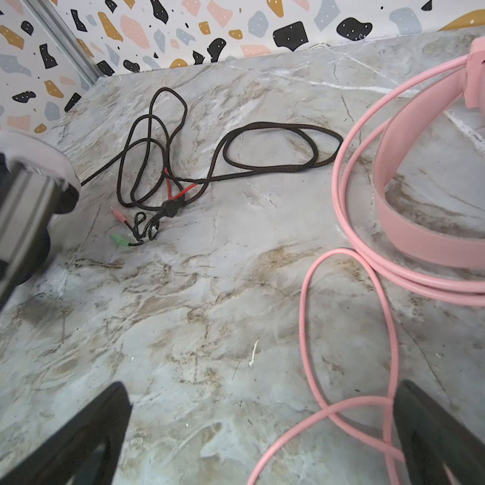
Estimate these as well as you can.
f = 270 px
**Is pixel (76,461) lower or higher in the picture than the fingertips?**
lower

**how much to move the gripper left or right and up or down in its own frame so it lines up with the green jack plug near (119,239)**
16.0 cm left / 5.3 cm down

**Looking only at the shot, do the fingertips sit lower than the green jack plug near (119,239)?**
yes

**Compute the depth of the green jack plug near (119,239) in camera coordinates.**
31.2 cm

